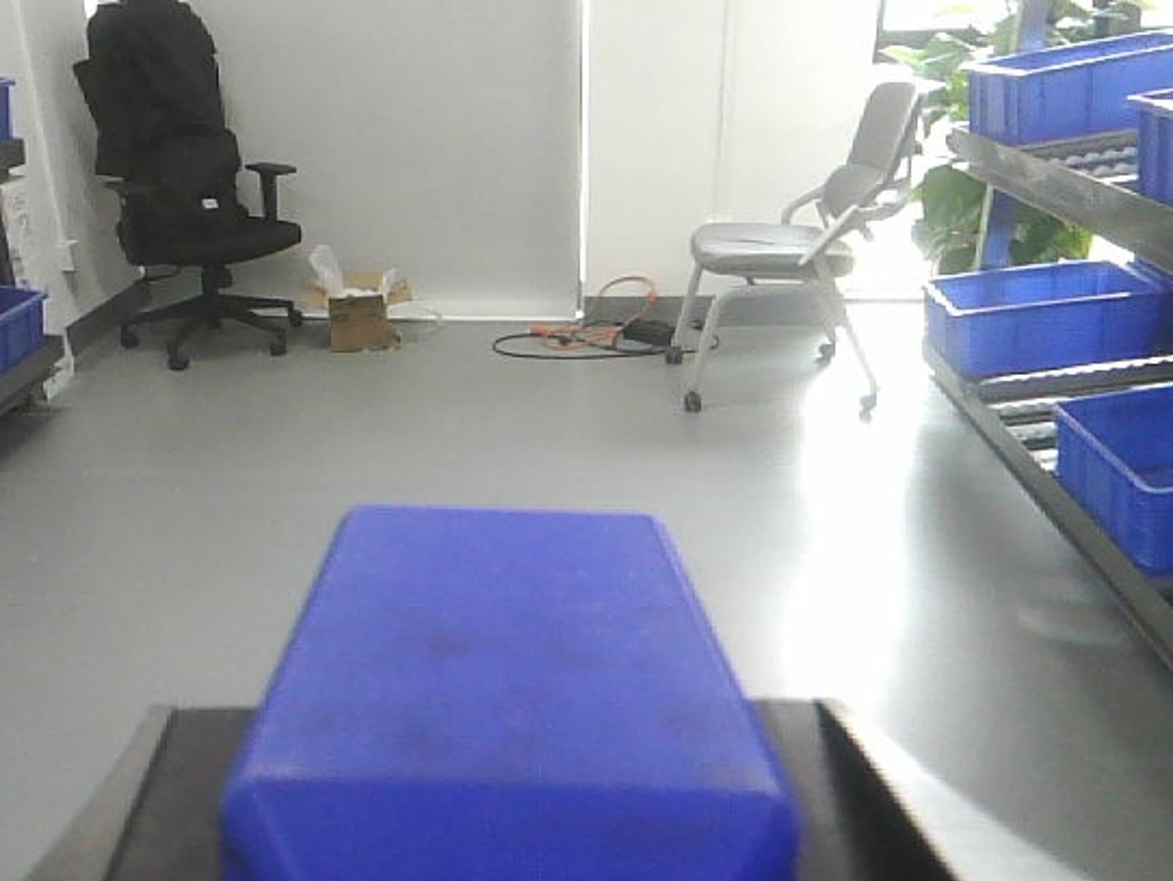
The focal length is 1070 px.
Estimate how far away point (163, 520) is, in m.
2.44
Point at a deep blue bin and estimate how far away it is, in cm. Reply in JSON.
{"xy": [511, 817], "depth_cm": 7.3}
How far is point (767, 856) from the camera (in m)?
0.07
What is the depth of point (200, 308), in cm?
364.7
